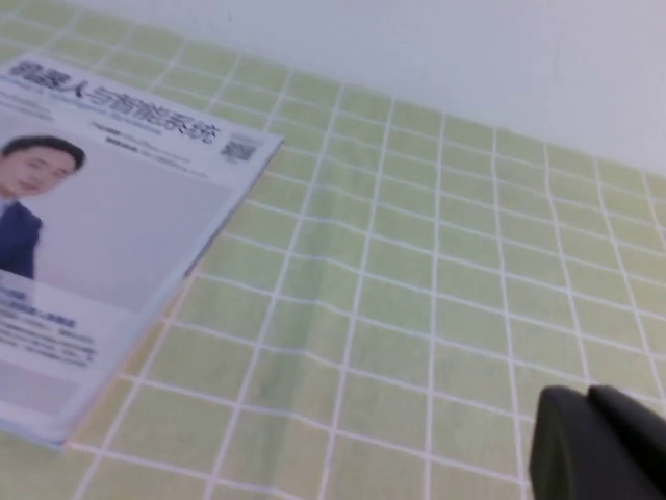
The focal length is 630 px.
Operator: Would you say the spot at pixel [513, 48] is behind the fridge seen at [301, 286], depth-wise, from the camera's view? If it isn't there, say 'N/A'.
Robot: N/A
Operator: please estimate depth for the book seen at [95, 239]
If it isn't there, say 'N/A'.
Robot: 36.8 centimeters.
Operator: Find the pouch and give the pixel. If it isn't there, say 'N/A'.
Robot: N/A
